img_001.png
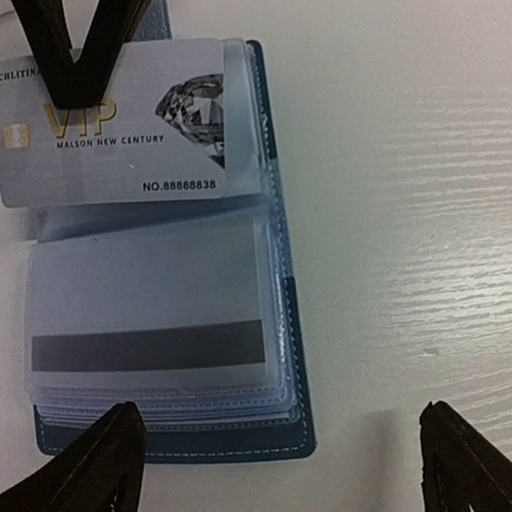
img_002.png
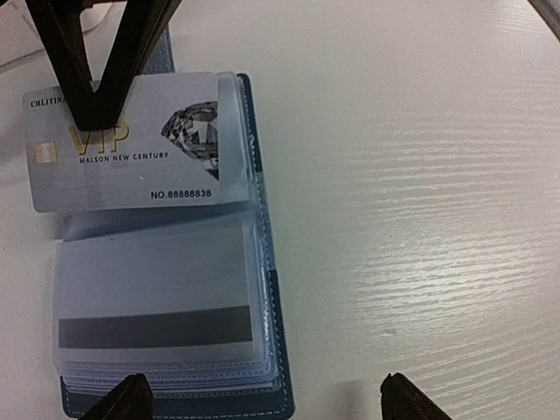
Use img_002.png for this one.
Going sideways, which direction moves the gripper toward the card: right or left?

left

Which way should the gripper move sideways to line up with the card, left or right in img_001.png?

left

